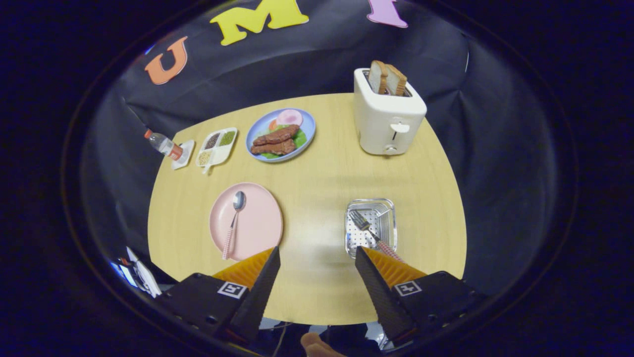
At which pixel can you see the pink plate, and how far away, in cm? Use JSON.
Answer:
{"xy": [259, 223], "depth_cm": 33.7}

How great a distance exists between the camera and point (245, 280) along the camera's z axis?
7.6 centimetres

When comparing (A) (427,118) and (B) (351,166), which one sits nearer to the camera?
(B) (351,166)

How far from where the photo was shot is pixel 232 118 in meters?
0.522

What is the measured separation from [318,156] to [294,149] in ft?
0.214

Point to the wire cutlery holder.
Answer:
(375, 227)

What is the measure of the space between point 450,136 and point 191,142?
4.137 feet

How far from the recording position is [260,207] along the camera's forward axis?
0.352 metres

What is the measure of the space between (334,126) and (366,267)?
42.7 cm

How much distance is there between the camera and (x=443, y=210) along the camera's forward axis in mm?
304

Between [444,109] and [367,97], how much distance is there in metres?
0.690

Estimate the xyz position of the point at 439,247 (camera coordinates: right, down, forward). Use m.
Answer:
(0.277, 0.176, 0.266)

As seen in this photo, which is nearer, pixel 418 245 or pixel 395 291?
pixel 395 291

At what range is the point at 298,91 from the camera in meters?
0.575

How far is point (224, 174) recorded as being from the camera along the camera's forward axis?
1.342ft

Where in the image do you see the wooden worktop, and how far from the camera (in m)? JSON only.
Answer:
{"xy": [322, 189], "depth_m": 0.367}

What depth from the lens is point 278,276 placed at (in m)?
0.283

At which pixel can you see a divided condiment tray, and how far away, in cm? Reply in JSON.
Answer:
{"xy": [217, 146], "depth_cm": 43.7}

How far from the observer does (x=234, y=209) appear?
355mm

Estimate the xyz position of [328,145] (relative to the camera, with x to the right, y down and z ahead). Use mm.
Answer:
(18, -113, 418)

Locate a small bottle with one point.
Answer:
(163,145)

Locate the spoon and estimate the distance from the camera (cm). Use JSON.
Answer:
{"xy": [234, 223], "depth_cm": 33.9}

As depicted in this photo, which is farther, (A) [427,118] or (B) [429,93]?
(A) [427,118]
